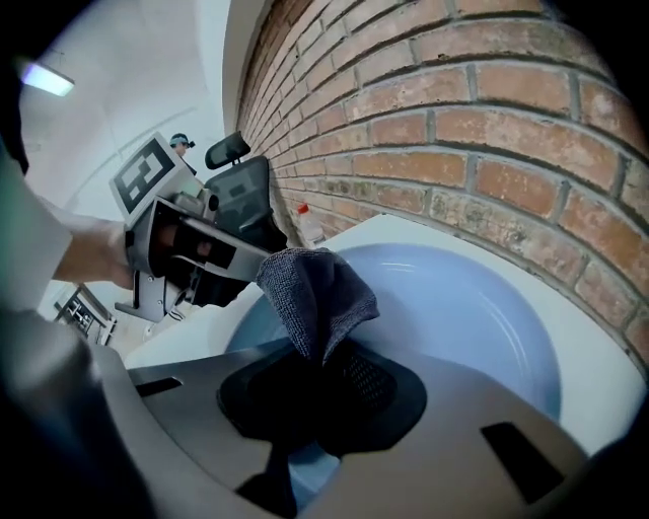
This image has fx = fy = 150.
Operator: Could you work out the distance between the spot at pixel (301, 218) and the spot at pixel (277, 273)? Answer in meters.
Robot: 0.364 m
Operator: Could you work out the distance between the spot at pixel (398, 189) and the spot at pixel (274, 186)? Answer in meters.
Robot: 0.943 m
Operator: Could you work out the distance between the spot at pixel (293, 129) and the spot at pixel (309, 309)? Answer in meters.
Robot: 0.603 m
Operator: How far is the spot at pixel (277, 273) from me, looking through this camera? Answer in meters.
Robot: 0.094 m
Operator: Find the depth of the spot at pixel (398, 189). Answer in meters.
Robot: 0.254 m
